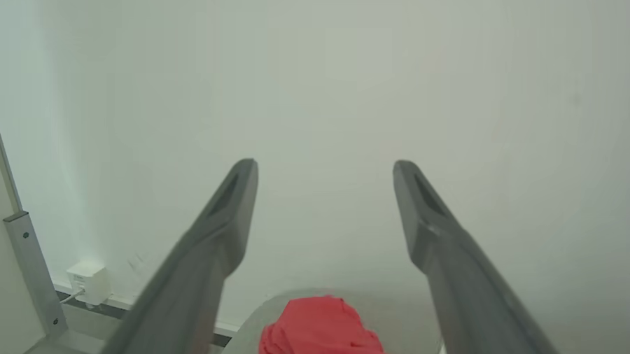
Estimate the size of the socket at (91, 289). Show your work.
Actual span ≈ 12.1 cm
Opposite edges: (83, 260), (96, 306)
Span in the image = √((96 - 83)² + (306 - 260)²) = 48 px
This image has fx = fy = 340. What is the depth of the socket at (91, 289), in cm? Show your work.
Depth = focal length · actual span / span in the image = 340 · 12.1 / 48 = 85.7 cm
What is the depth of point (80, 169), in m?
0.801
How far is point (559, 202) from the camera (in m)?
0.495
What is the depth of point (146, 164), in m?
0.732
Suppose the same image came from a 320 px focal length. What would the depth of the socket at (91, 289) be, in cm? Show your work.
Depth = focal length · actual span / span in the image = 320 · 12.1 / 48 = 80.7 cm
